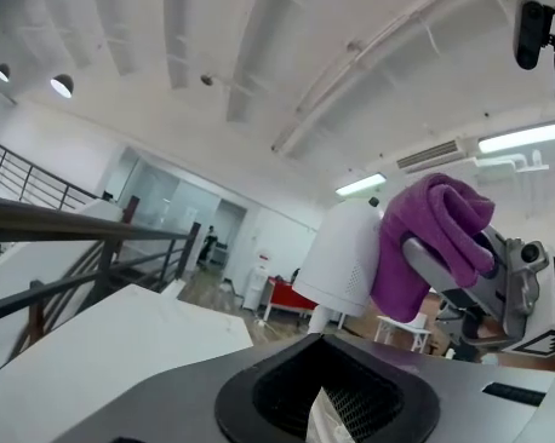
> Next: the point at (201, 150) or the point at (166, 289), which is closer to the camera?
The point at (166, 289) is nearer.
> Which of the point at (232, 188) and the point at (256, 275) is the camera farther from?
The point at (232, 188) is more distant.
> I'd like the distance from the camera to the point at (381, 272).
It's 0.15 m away.
> I'd like the distance from the camera to the point at (218, 228).
Somewhere near 6.29 m.
> Could you estimate how far the point at (198, 350) is from the camera?
Depth: 0.53 m.
> I need the actual distance from the point at (256, 275) to the point at (201, 150), not the on-screen one.
My estimate is 2.97 m.
